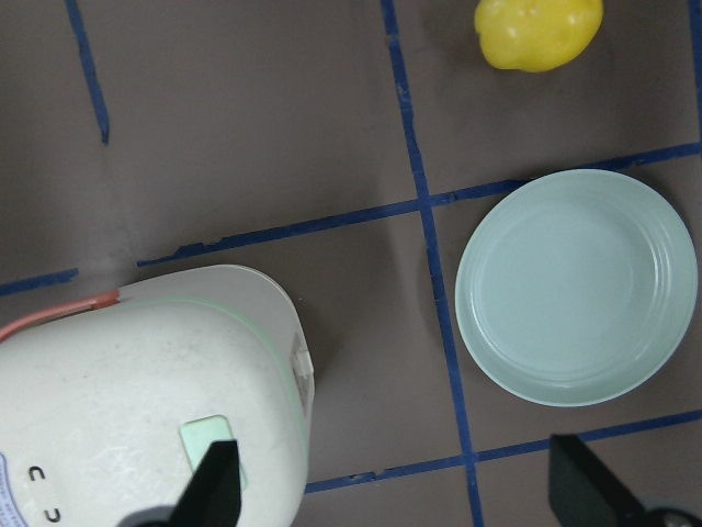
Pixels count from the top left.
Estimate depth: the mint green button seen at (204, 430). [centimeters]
26.5
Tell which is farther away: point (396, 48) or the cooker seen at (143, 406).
point (396, 48)
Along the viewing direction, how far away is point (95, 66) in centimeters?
41.1
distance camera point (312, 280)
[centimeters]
44.2
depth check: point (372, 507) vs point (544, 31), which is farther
point (372, 507)
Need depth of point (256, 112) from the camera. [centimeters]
41.7
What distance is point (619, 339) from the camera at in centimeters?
44.3
